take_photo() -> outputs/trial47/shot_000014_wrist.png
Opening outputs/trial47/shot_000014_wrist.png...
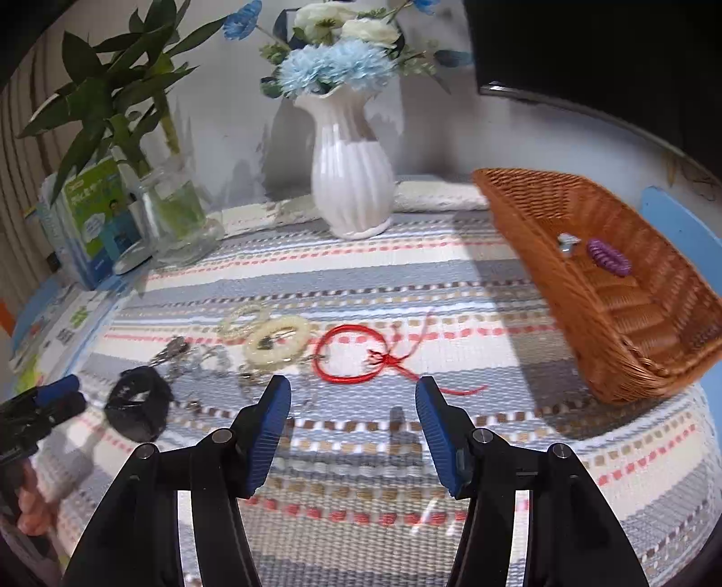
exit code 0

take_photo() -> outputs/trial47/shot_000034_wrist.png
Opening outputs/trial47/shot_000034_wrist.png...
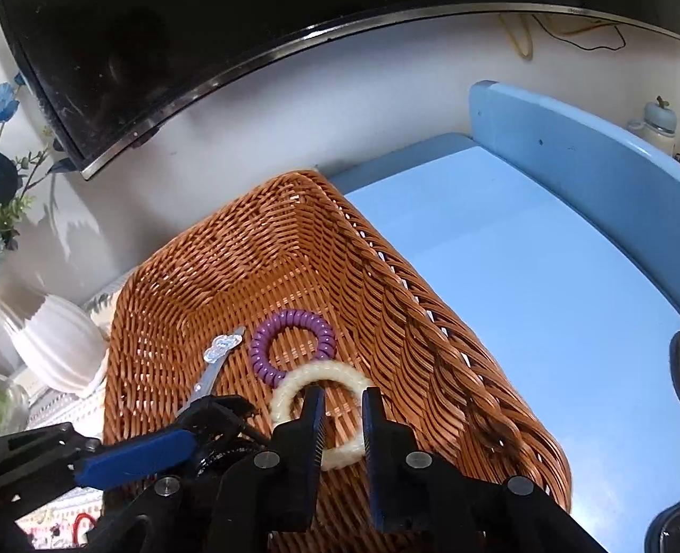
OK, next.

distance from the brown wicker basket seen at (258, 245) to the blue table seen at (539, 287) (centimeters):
21.8
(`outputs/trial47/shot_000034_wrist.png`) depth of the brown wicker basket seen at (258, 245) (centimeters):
27.0
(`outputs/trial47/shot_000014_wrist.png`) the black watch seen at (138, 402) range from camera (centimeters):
14.6
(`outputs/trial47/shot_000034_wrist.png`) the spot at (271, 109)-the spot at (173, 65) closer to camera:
spot at (173, 65)
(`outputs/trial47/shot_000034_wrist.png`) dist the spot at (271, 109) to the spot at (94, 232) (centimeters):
26.0
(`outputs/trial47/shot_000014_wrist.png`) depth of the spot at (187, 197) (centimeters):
31.4
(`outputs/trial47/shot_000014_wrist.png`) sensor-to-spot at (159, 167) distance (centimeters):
26.3
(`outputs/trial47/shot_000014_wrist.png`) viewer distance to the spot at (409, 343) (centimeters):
19.3
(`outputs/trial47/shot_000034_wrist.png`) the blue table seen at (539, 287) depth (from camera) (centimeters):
18.5
